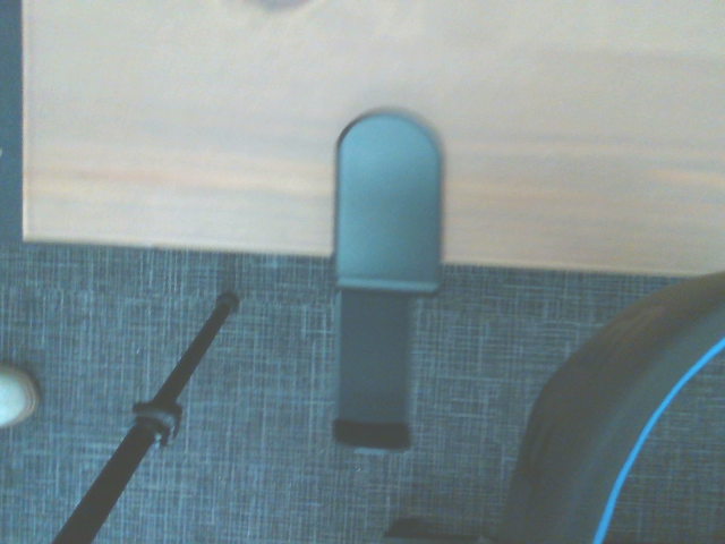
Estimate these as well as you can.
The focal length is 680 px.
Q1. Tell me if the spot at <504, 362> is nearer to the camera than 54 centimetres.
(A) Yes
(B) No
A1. (B) No

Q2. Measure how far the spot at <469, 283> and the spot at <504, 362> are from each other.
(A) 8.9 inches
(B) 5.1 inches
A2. (B) 5.1 inches

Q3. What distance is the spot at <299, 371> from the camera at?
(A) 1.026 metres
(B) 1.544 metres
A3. (A) 1.026 metres

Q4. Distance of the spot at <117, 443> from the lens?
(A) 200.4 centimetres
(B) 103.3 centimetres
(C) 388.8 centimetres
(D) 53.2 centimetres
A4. (B) 103.3 centimetres

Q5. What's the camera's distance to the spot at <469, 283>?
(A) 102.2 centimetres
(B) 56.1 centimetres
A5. (A) 102.2 centimetres

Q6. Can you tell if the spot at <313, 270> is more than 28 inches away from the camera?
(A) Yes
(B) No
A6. (A) Yes

